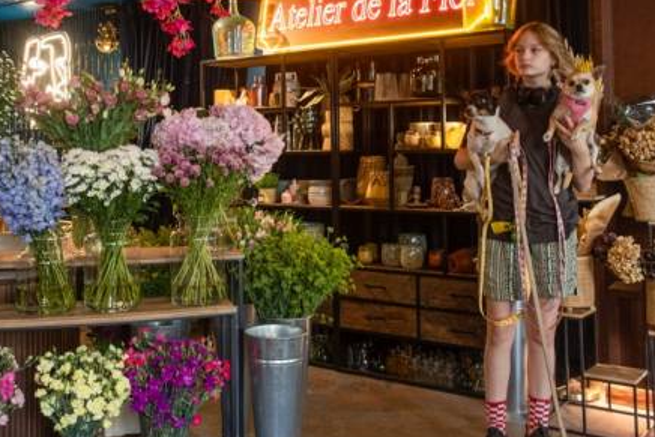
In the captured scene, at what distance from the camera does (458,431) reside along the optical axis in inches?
155

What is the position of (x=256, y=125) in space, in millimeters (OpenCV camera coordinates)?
(-263, -341, 2895)

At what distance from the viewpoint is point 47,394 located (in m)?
2.69

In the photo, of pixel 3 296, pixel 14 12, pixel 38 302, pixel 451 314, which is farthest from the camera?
pixel 14 12

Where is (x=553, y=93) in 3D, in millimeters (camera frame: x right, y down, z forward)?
(949, -525, 3439)

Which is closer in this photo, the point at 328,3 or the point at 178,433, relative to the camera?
the point at 178,433

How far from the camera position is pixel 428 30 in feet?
16.1

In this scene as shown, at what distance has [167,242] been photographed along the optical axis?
3.95m

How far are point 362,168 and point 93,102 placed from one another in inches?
112

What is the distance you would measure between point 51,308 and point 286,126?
3156mm

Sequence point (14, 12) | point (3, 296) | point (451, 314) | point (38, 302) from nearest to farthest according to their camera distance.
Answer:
point (38, 302), point (3, 296), point (451, 314), point (14, 12)

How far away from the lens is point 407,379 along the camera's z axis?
4912mm

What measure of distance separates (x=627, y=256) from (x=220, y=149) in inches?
84.9

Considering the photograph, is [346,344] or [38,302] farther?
[346,344]

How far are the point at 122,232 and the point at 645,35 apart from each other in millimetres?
3046

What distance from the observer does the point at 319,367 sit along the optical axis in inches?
208

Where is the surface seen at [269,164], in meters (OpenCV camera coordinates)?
(-0.22, -0.20, 2.97)

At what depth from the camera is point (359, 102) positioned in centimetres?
527

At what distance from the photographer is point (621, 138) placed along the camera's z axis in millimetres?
3926

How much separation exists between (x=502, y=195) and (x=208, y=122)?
134 cm

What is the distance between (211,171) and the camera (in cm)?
287

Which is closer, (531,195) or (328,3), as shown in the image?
(531,195)

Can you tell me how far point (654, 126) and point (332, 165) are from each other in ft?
6.90
